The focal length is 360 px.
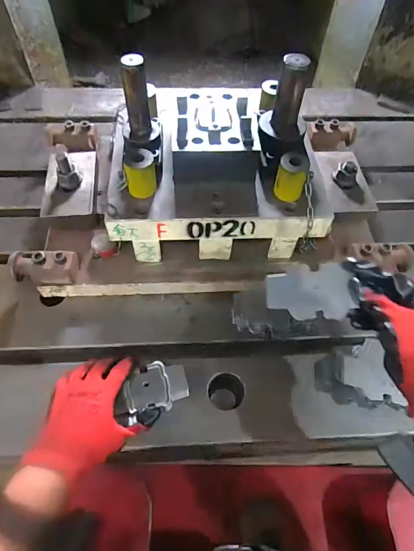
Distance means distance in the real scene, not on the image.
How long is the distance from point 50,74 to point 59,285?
0.891 metres

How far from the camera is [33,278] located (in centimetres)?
54.7

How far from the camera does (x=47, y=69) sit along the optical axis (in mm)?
1106

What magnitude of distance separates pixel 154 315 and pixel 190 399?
0.483 ft

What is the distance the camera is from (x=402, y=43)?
1.028 metres

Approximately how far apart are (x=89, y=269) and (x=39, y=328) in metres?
0.122

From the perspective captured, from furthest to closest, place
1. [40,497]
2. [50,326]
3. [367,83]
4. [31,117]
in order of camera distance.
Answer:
[367,83], [31,117], [50,326], [40,497]

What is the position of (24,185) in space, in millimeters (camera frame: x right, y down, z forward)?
(-377, -186, 751)

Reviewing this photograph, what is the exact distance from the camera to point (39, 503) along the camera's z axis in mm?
336

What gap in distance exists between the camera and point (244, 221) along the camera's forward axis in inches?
20.58

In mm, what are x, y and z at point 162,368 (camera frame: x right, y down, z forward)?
(-61, 125, 490)

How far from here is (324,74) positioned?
134.6cm

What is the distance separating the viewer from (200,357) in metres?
0.519

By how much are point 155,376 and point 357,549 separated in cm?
35.6

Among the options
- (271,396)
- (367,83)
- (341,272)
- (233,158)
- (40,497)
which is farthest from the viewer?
(367,83)

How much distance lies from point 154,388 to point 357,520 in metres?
0.327

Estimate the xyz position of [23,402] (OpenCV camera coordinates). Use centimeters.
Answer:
(-29.4, 20.4, 58.1)

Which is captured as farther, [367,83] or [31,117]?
[367,83]

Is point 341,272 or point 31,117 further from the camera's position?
point 31,117

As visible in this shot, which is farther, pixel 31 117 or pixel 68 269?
pixel 31 117

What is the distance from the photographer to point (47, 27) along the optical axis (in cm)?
112.2

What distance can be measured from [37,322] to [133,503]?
30.2 centimetres

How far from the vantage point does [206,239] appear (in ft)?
1.805
